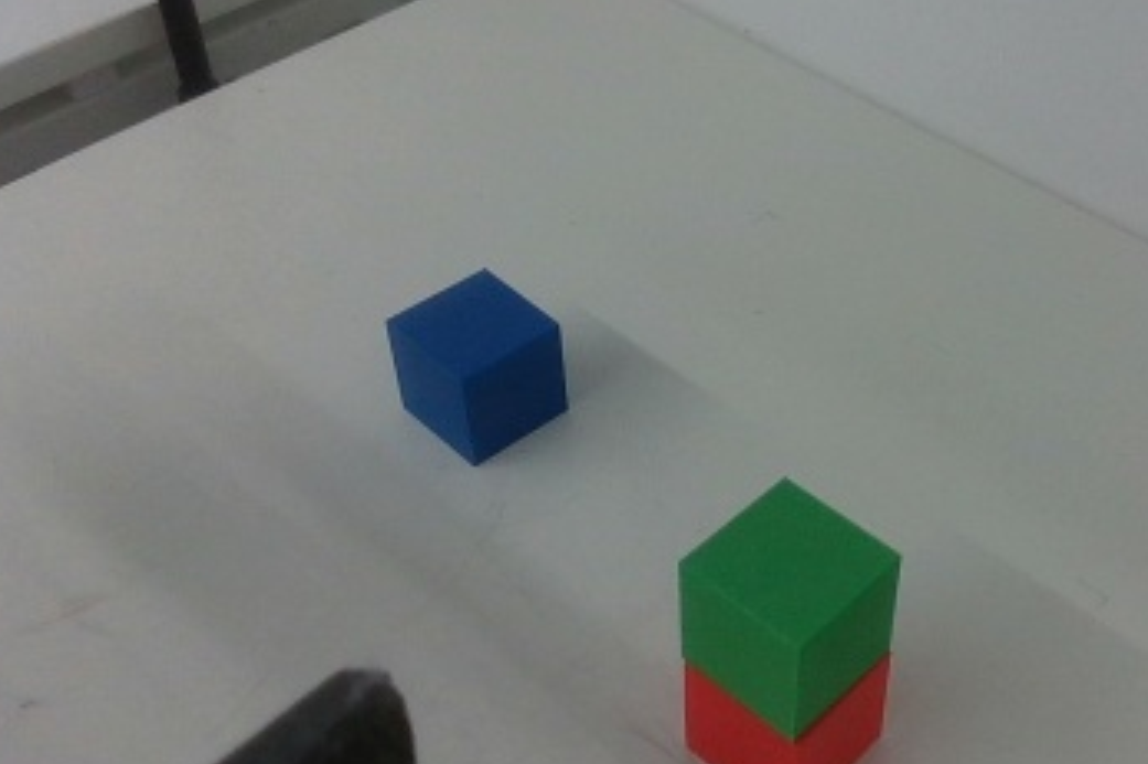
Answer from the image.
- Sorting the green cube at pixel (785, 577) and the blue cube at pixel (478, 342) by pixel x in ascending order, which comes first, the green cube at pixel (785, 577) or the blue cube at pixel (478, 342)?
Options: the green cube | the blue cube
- the blue cube
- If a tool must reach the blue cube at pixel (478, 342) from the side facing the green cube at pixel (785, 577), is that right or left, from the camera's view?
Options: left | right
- right
